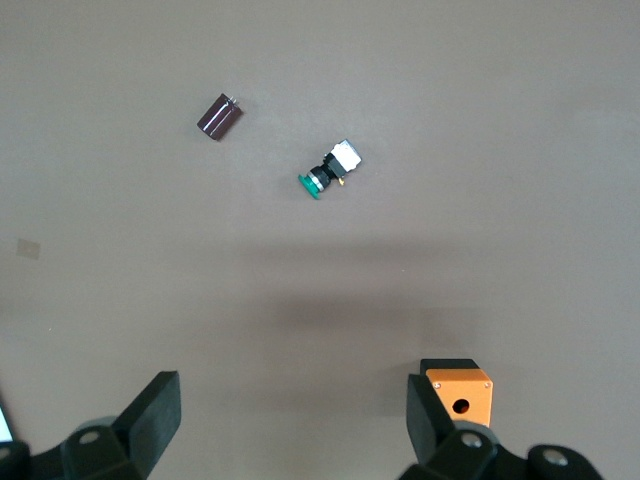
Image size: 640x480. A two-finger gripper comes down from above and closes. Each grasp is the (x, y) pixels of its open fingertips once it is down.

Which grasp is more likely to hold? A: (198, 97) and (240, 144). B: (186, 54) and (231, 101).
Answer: A

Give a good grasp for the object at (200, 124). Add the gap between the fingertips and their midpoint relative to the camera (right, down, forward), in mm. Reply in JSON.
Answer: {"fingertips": [[206, 105], [237, 132]], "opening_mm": 51, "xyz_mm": [-128, -156, 490]}

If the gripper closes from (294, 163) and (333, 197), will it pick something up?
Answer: Yes

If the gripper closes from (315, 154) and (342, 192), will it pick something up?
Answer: Yes

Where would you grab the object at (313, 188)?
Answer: [[316, 153], [346, 189]]

